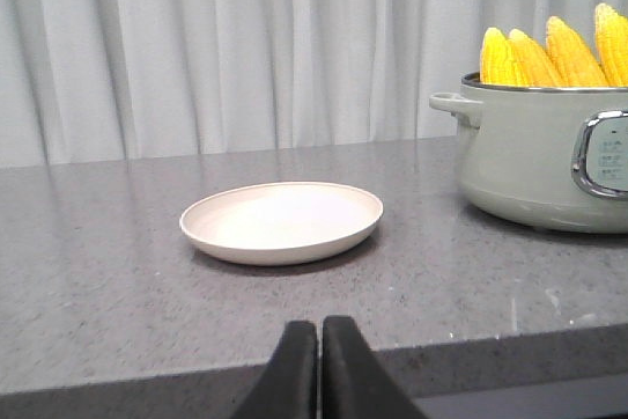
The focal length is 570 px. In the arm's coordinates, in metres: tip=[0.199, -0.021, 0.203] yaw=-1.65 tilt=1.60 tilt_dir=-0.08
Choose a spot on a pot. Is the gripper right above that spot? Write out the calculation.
Pot: pixel (590, 159)
Going straight down, the gripper lands: below the image
Gap right in the image ≈ 0.227 m
Gap up in the image ≈ 0.351 m
Image right, in the arm's axes = (cos(yaw), sin(yaw)) = (cos(-1.65), sin(-1.65)) = (-0.079, -0.997)
Image up, in the arm's axes = (-sin(yaw), cos(yaw)) = (0.997, -0.079)
Move = gap right × image right + gap up × image up = 0.227 × (-0.079, -0.997) + 0.351 × (0.997, -0.079) = (0.332, -0.254) m
Target = tip + move = (0.199, -0.021) + (0.332, -0.254) = (0.531, -0.275) m
Distance to move = √(0.332² + (-0.254)²) = 0.418 m
Lined up (within 0.02 m)? 0.418 ≥ 0.02, so no
